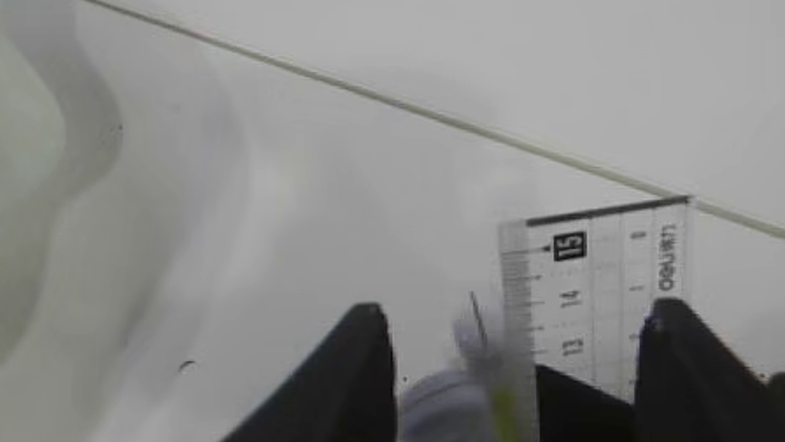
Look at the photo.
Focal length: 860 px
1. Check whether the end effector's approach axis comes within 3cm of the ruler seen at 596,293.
Yes.
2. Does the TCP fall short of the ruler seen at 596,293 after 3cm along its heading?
No.
